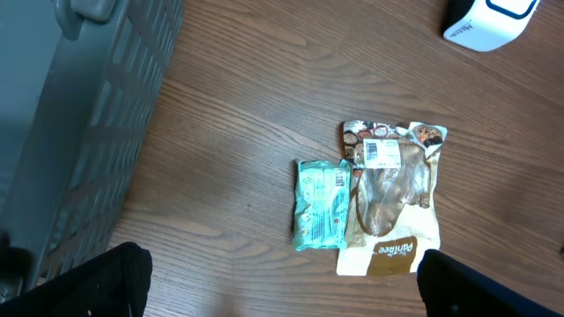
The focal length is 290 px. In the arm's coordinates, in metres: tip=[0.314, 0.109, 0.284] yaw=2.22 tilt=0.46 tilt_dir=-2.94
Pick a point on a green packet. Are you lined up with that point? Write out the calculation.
Green packet: pixel (323, 177)
Going straight down, the gripper lands at: (235, 175)
Offset right in the picture ≈ 0.114 m
Offset up in the picture ≈ -0.001 m
Picture right, in the arm's axes = (cos(yaw), sin(yaw)) = (cos(2.22), sin(2.22)) = (-0.605, 0.797)
Picture up, in the arm's axes = (-sin(yaw), cos(yaw)) = (-0.797, -0.605)
Move = offset right × picture right + offset up × picture up = 0.114 × (-0.605, 0.797) + (-0.001) × (-0.797, -0.605) = (-0.068, 0.091) m
Goal = tip + move = (0.314, 0.109) + (-0.068, 0.091) = (0.246, 0.200) m
Length of the move = √((-0.068)² + 0.091²) = 0.114 m
Lined up (within 0.02 m)? 0.114 ≥ 0.02, so no
